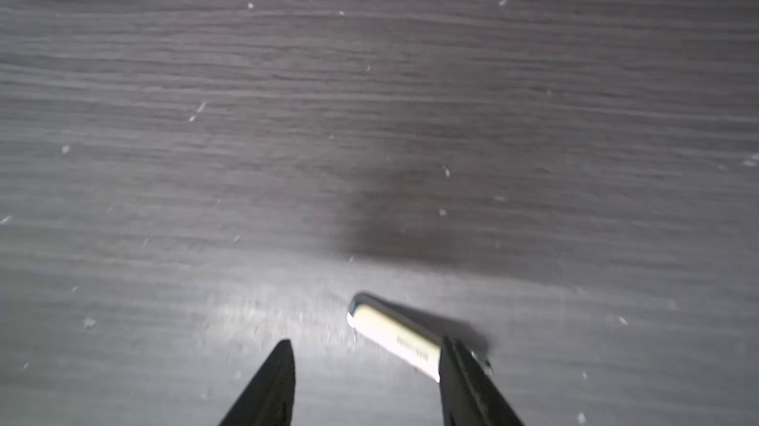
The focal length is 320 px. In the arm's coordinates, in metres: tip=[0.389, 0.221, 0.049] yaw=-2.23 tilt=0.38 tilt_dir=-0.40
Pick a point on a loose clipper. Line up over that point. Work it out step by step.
Loose clipper: at (393, 340)
Going straight down, the gripper lands at: (391, 296)
Gap right in the image ≈ 0.001 m
Gap up in the image ≈ -0.014 m
Image right, in the arm's axes = (cos(yaw), sin(yaw)) = (cos(-2.23), sin(-2.23)) = (-0.612, -0.790)
Image up, in the arm's axes = (-sin(yaw), cos(yaw)) = (0.790, -0.612)
Move = gap right · image right + gap up · image up = 0.001 · (-0.612, -0.790) + (-0.014) · (0.790, -0.612) = (-0.012, 0.008) m
Target = tip + move = (0.389, 0.221) + (-0.012, 0.008) = (0.377, 0.229) m
Distance to move = √((-0.012)² + 0.008²) = 0.014 m
Lined up before the move (within 0.02 m)? 0.014 < 0.02, so yes
